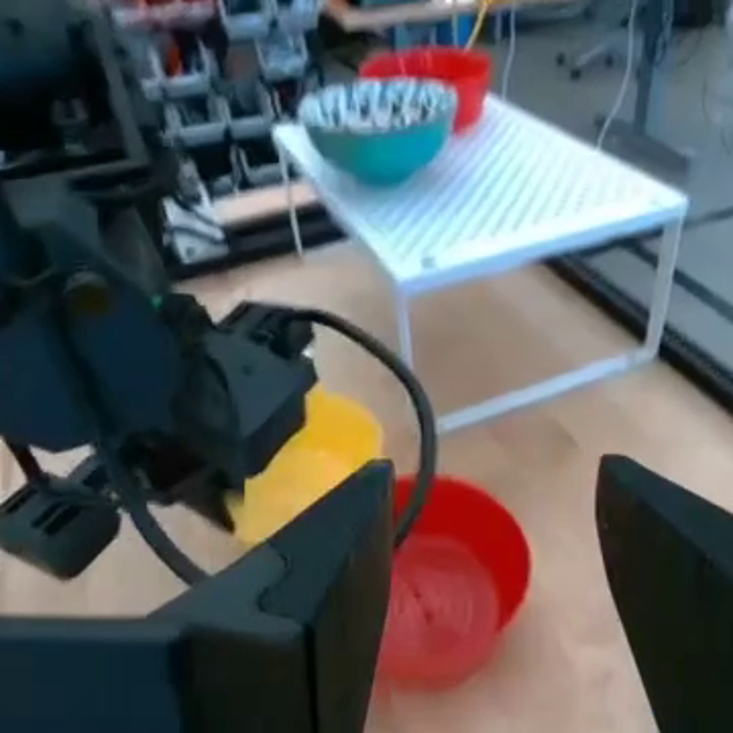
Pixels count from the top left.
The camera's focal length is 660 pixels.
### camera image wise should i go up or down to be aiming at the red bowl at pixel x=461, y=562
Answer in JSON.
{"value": "down"}

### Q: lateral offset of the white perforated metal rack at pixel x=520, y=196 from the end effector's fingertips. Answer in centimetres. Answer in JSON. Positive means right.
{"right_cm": 5.5}

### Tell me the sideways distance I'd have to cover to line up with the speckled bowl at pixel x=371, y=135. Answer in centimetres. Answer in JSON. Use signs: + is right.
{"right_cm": -4.9}

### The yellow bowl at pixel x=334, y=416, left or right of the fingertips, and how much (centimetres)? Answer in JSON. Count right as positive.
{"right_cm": -6.9}

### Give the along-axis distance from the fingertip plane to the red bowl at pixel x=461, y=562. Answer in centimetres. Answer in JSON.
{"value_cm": 22.9}

